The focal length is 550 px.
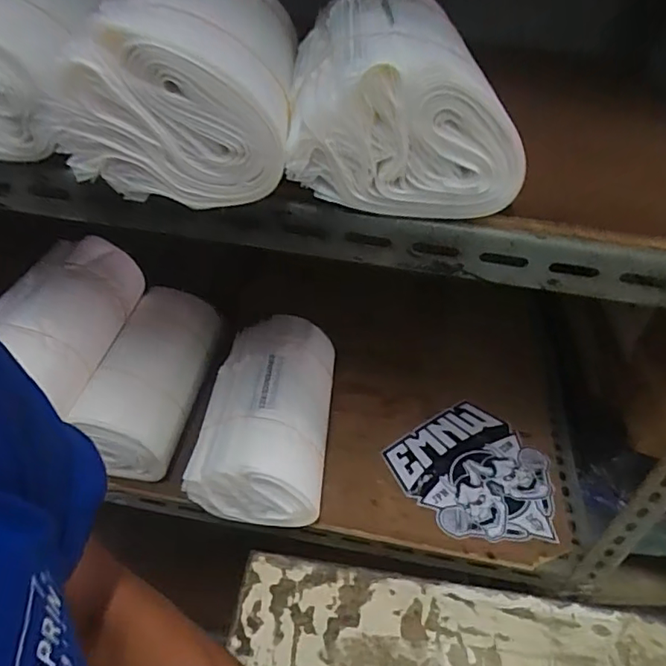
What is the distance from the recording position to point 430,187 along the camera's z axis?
0.364 metres

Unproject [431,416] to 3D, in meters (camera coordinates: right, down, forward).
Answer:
(0.138, 0.116, 0.765)

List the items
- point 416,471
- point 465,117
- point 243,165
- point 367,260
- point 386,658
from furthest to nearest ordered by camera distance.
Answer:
1. point 416,471
2. point 386,658
3. point 367,260
4. point 243,165
5. point 465,117

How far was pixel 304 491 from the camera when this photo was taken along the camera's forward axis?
1.926 feet

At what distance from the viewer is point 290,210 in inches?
15.66

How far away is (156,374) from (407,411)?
0.345 meters

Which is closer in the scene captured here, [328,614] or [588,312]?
[328,614]

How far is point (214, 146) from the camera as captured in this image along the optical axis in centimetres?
34.8

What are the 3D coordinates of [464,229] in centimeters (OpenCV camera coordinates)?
(9.4, -7.3, 38.8)

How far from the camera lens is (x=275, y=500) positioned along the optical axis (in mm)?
589

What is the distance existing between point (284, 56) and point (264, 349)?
0.370 metres

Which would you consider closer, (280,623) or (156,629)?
(156,629)

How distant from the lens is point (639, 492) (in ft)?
1.689

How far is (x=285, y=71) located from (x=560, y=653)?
0.620 metres

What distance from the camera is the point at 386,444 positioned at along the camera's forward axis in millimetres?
726

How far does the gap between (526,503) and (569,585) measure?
96mm

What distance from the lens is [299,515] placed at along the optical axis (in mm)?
602

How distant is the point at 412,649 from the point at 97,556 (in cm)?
35.9

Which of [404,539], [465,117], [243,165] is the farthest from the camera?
[404,539]

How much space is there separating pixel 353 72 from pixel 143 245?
0.426 m

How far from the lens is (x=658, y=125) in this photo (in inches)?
36.43

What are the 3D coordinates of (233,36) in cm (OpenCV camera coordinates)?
(-6.5, -19.4, 35.7)

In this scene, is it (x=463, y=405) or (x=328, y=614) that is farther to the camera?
(x=463, y=405)
